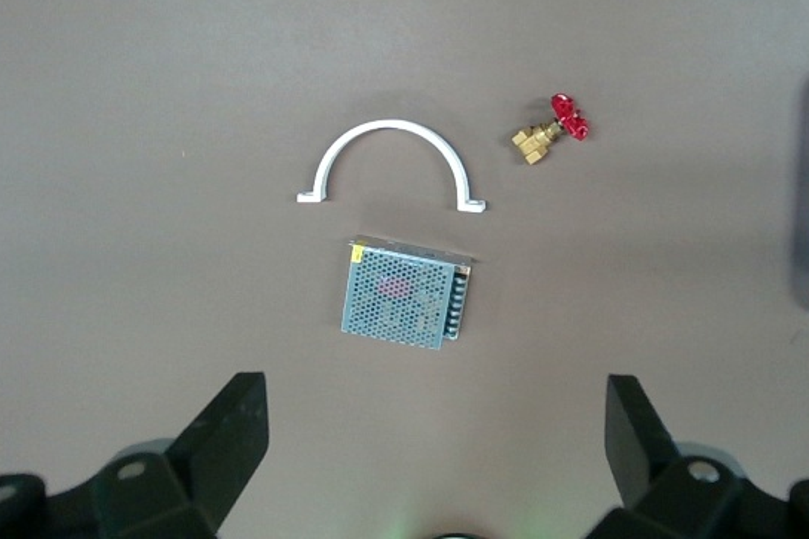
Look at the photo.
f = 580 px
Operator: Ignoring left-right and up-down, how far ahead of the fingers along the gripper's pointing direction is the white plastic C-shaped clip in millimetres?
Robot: 439 mm.
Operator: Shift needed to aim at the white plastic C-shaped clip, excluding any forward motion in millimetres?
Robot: 7 mm to the right / 6 mm up.
